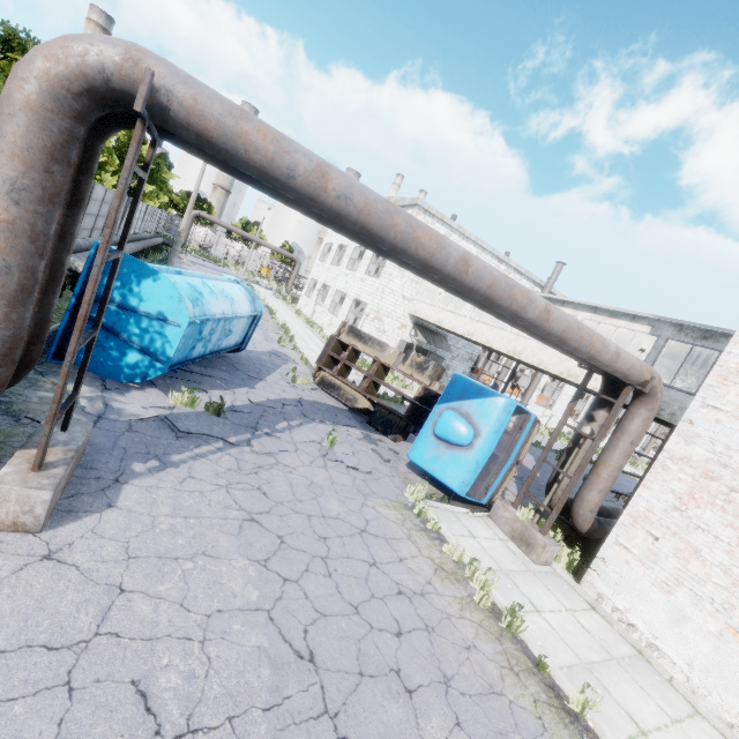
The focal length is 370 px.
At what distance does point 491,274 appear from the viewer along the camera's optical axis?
5781mm

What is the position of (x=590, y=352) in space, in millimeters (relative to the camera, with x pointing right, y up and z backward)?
(4397, 333, -7348)

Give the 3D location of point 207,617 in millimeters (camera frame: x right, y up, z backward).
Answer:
(-1878, -2867, -4277)

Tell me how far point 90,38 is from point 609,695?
10606 mm

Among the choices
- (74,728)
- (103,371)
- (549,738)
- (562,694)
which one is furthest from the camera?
(103,371)

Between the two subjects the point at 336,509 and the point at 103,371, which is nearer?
the point at 336,509

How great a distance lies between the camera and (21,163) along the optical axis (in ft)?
11.0

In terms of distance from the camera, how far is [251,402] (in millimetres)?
10789

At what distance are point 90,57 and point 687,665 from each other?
40.3ft

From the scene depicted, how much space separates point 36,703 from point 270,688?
78.0 inches

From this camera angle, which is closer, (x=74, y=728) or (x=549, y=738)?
(x=74, y=728)

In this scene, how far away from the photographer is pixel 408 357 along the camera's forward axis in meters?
13.4

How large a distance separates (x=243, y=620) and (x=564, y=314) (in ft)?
22.5

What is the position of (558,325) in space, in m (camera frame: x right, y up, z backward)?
(3.41, 0.80, -6.68)

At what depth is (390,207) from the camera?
4863mm

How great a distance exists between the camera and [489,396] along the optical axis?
31.5 ft

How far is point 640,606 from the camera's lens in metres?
7.64

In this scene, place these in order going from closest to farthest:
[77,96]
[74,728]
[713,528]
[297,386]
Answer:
[74,728] → [77,96] → [713,528] → [297,386]

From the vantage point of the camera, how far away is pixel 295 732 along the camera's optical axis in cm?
358

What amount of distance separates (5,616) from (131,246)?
23179 millimetres

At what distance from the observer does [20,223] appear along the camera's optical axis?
3516mm

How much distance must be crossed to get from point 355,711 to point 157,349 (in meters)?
7.70

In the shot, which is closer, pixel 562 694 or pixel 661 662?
pixel 562 694
